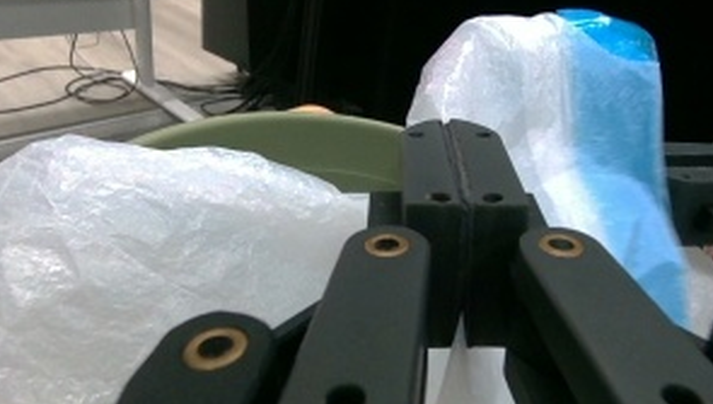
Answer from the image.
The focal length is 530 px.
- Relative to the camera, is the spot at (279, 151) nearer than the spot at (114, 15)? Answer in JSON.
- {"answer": true}
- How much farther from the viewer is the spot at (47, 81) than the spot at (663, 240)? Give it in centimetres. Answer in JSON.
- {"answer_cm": 193.5}
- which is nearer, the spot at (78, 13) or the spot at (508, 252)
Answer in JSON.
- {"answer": "spot at (508, 252)"}
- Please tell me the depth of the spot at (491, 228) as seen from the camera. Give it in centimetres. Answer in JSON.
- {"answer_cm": 8.3}
